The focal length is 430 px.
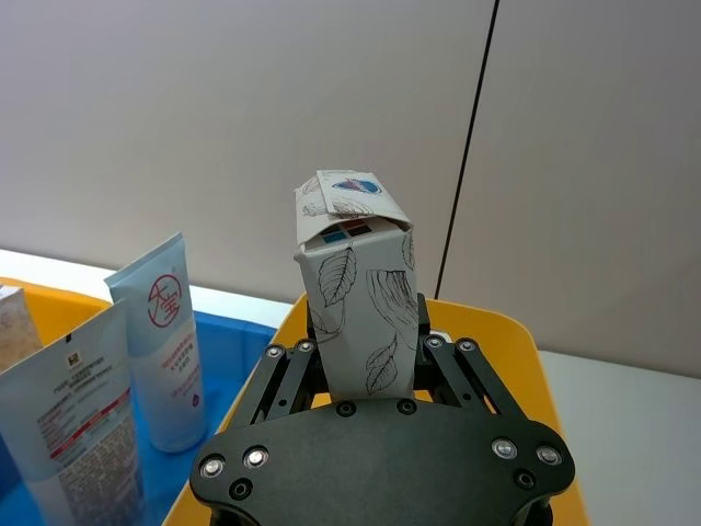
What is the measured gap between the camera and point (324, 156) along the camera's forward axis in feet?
1.568

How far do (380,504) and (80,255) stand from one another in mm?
649

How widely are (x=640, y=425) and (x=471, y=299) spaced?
216mm

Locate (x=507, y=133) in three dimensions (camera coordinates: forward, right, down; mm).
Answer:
(432, 156, -129)

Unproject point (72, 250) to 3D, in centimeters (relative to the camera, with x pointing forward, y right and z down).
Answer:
(60.6, -39.7, -1.6)

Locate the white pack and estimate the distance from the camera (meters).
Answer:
(355,318), 0.124 meters

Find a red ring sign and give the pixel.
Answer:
[163,309]

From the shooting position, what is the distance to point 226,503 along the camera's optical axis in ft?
0.327

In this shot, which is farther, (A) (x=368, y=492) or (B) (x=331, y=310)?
(B) (x=331, y=310)

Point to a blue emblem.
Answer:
(355, 186)

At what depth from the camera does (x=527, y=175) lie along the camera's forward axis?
0.449m

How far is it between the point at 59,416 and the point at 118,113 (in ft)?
1.314

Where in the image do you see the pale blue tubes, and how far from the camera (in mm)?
(165, 351), 301 mm

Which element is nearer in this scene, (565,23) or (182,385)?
(182,385)

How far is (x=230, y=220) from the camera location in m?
0.539

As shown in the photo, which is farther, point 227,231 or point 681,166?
point 227,231

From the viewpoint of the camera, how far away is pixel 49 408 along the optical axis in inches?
8.01

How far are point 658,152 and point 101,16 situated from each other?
583 millimetres

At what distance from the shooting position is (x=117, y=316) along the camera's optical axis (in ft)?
0.782

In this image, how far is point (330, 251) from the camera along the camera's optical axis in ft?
0.382

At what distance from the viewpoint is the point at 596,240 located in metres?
0.469
